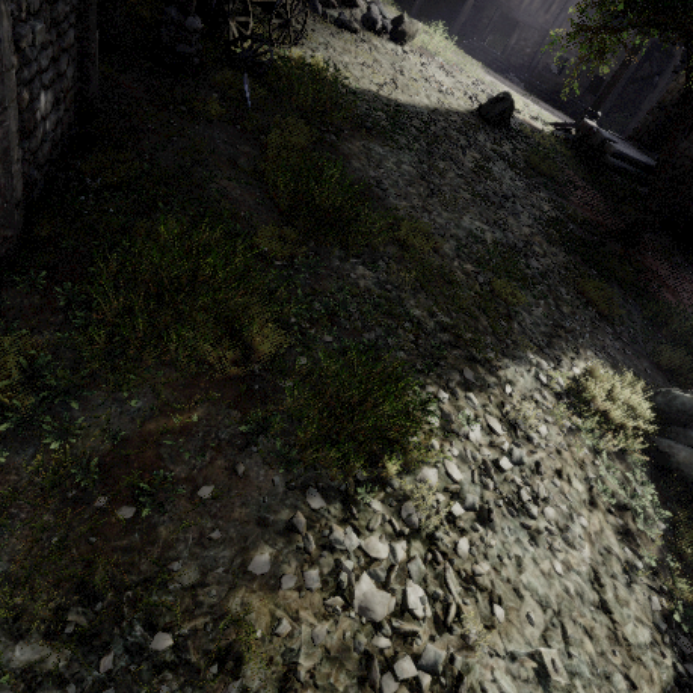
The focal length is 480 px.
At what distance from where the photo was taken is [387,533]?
414 cm

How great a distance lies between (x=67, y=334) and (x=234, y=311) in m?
1.47

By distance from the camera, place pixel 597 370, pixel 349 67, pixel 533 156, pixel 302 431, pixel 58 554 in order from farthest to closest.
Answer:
pixel 533 156 > pixel 349 67 > pixel 597 370 > pixel 302 431 > pixel 58 554

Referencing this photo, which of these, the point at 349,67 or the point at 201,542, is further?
the point at 349,67

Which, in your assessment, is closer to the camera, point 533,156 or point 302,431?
point 302,431

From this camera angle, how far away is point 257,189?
268 inches

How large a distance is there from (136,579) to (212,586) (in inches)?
20.1

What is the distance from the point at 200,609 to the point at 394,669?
4.62 feet

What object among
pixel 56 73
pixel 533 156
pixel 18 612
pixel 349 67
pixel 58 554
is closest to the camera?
pixel 18 612

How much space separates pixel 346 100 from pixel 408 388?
7.12 meters

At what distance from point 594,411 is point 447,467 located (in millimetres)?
2666

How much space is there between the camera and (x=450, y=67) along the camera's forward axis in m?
18.5

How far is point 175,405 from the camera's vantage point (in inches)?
157

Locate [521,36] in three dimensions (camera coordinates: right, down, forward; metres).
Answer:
(9.80, -17.40, 26.41)

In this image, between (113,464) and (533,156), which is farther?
(533,156)

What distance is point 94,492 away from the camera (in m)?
3.53

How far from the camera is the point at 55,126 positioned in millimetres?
5109

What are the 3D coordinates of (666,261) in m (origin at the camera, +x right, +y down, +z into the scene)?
(8.51, -2.29, 13.07)

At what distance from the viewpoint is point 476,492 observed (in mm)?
4816

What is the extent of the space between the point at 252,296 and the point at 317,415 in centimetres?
154

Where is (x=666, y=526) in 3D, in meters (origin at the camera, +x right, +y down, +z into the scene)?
(3.54, 1.97, 5.63)

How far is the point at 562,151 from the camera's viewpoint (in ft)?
54.5

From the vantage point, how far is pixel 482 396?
5786 mm
